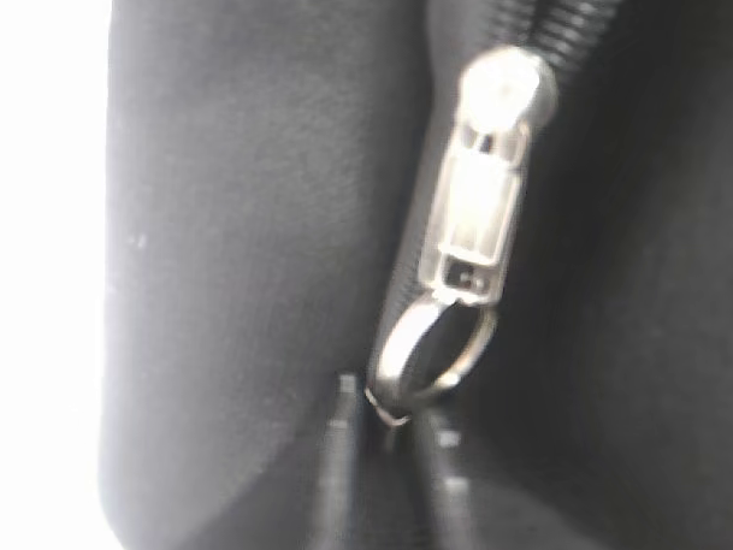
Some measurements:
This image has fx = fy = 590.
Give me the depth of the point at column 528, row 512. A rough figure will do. around 7 centimetres
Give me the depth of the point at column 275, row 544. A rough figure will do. around 7 centimetres
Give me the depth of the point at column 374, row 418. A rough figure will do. around 11 centimetres
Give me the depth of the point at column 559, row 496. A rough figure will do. around 8 centimetres
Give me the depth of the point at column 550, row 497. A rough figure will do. around 8 centimetres
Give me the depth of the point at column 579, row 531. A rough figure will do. around 7 centimetres
